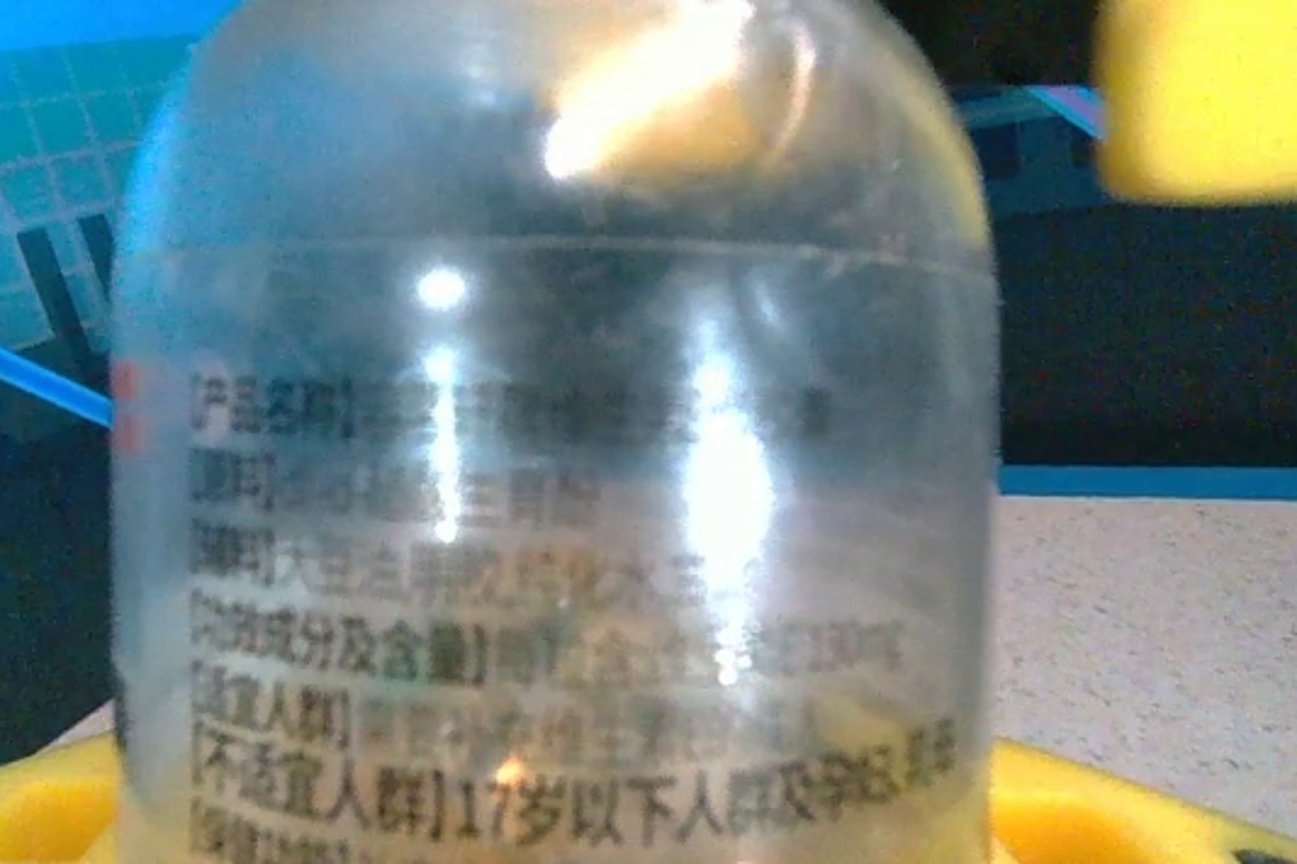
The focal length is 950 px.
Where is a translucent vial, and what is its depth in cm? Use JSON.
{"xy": [556, 300], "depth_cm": 4.8}
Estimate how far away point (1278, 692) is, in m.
0.391
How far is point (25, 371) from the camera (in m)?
0.575
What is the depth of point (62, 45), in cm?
60.1
